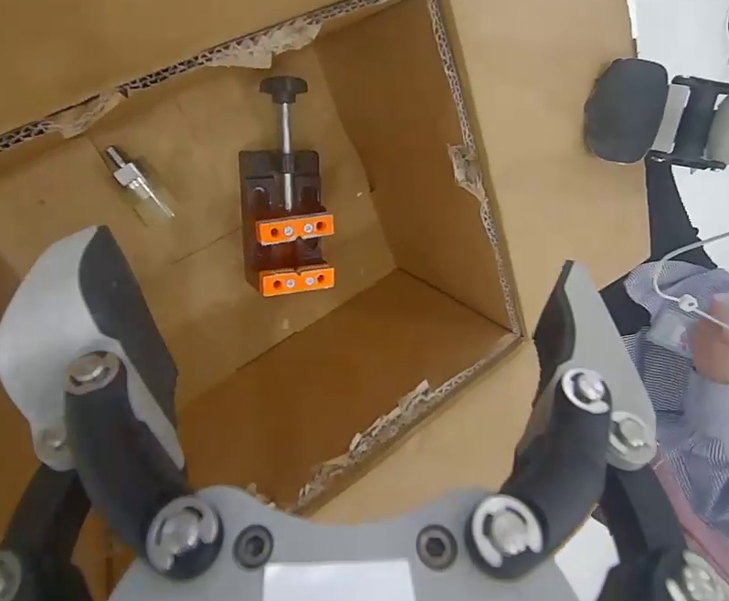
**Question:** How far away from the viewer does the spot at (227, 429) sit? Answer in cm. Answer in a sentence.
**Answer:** Seen from the camera, the spot at (227, 429) lies at a depth of 33.5 centimeters.

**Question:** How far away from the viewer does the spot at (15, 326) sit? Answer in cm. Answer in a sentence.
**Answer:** Seen from the camera, the spot at (15, 326) lies at a depth of 8.6 centimeters.

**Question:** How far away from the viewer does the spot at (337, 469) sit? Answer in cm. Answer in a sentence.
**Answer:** Seen from the camera, the spot at (337, 469) lies at a depth of 27.6 centimeters.

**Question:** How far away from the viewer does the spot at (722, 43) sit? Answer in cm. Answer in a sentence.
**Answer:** Seen from the camera, the spot at (722, 43) lies at a depth of 165.3 centimeters.

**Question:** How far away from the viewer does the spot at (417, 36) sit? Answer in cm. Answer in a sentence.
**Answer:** Seen from the camera, the spot at (417, 36) lies at a depth of 21.6 centimeters.

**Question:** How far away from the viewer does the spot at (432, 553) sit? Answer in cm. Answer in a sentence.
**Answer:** Seen from the camera, the spot at (432, 553) lies at a depth of 6.8 centimeters.

